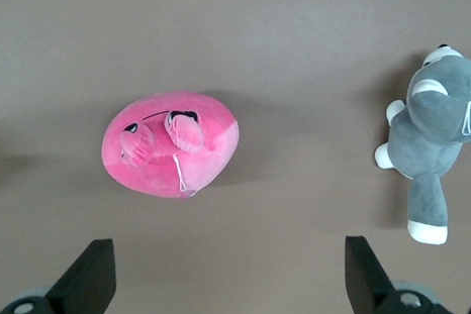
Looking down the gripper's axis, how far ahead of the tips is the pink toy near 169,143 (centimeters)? 29.9
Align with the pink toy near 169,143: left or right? left
